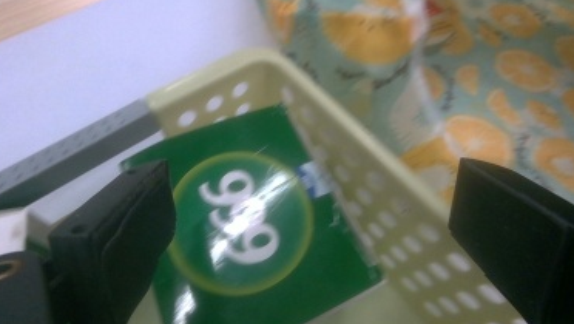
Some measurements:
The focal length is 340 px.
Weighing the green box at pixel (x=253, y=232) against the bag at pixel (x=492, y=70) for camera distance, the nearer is the green box.
